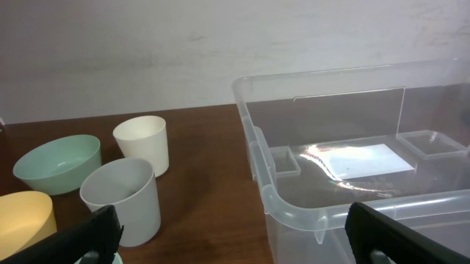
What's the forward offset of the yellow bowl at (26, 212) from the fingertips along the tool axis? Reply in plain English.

Along the tool axis, the yellow bowl at (26, 212) sits beyond the tool tip by 15.5 cm.

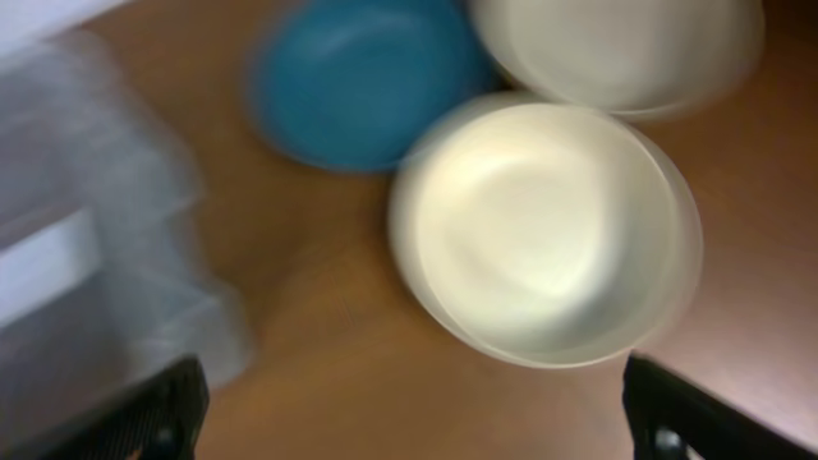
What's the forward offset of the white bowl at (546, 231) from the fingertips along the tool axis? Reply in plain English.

Along the tool axis, the white bowl at (546, 231) sits beyond the tool tip by 24.5 cm.

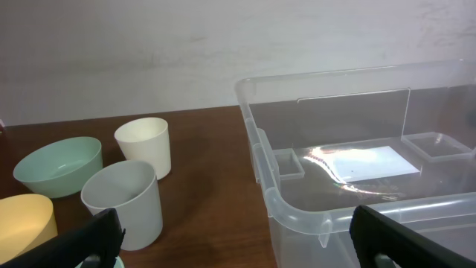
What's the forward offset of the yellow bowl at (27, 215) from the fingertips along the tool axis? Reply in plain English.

Along the tool axis, the yellow bowl at (27, 215) sits beyond the tool tip by 15.5 cm.

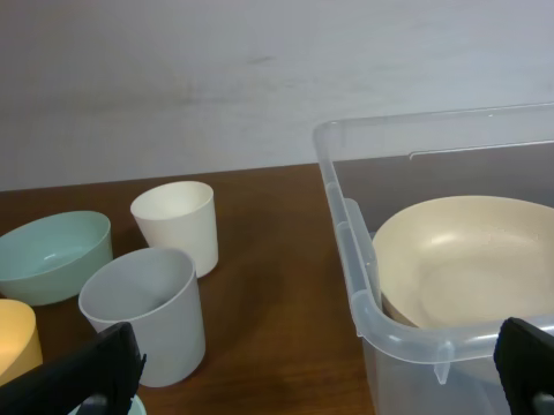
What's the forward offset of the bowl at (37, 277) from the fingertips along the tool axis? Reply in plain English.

Along the tool axis, the bowl at (37, 277) sits beyond the tool tip by 19.8 cm.

